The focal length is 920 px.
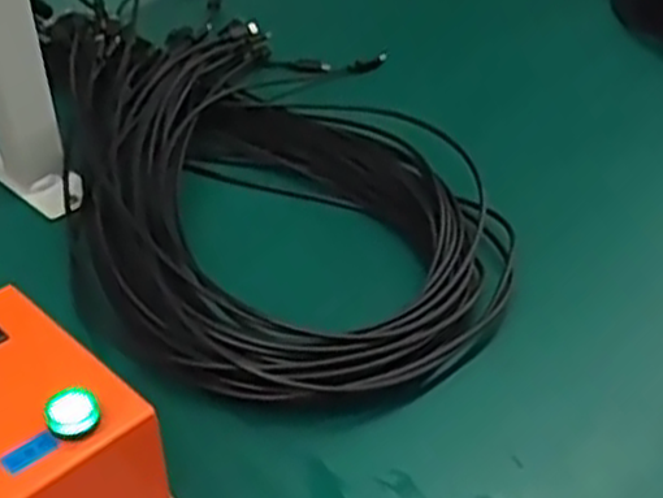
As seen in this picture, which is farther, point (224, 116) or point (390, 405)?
point (224, 116)

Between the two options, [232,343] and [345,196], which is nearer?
[232,343]

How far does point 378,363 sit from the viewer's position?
18.66 inches

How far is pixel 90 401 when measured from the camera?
354mm

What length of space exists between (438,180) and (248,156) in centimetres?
13.9

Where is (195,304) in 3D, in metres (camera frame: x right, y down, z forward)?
(-0.073, 0.030, 0.501)

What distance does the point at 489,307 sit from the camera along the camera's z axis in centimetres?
52.9

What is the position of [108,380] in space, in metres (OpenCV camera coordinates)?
(-0.088, 0.052, 0.371)

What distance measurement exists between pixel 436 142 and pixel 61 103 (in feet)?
0.848

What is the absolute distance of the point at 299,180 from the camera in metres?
0.622

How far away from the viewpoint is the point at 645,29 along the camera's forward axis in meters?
0.832

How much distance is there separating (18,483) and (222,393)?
149 millimetres

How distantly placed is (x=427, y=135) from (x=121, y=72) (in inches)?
9.23

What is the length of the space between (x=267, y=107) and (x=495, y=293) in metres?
0.230

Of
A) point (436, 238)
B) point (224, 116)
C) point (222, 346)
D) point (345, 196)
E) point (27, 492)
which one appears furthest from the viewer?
point (224, 116)

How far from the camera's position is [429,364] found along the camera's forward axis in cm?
49.3

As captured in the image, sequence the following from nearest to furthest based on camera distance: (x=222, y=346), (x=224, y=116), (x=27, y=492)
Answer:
(x=27, y=492)
(x=222, y=346)
(x=224, y=116)

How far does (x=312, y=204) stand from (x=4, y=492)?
1.078 feet

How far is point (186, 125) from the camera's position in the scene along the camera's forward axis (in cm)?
64.6

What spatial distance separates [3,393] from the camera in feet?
1.201

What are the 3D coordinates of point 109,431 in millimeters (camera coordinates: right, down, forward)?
(-84, 69, 354)

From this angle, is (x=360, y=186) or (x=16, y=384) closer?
(x=16, y=384)

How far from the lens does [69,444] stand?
13.73 inches
